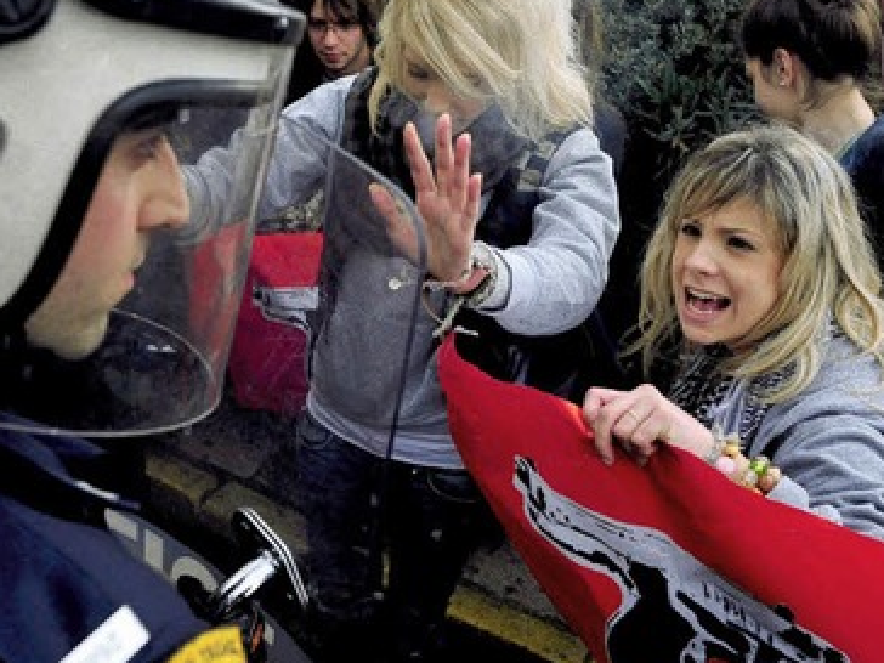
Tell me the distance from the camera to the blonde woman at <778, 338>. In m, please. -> 1.51 metres
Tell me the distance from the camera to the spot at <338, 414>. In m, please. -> 1.18 metres
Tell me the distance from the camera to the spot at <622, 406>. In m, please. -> 1.33 metres
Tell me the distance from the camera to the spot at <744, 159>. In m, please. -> 1.61 metres
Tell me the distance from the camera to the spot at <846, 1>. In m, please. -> 2.10 metres
